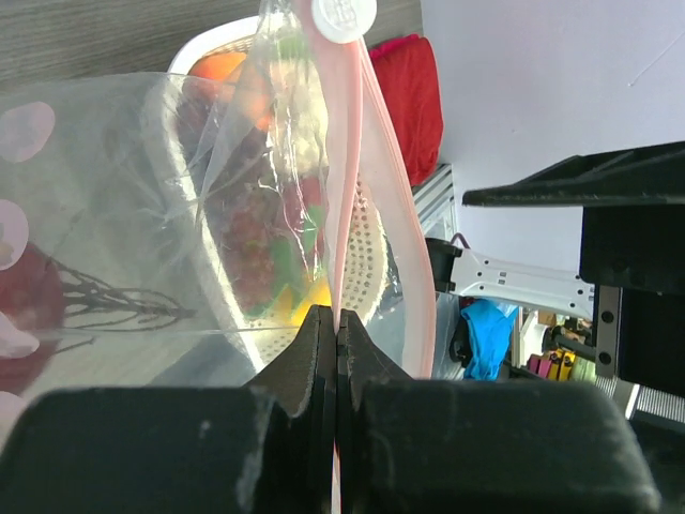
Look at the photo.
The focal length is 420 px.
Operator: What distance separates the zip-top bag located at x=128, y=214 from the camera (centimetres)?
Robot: 35.5cm.
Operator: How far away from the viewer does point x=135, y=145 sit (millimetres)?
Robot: 347mm.
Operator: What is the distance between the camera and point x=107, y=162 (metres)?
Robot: 0.340m.
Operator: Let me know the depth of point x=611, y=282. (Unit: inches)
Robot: 7.5in.
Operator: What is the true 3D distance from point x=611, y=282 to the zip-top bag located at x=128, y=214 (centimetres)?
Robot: 35.0cm.
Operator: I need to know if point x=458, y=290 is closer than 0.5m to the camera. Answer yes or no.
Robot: No.
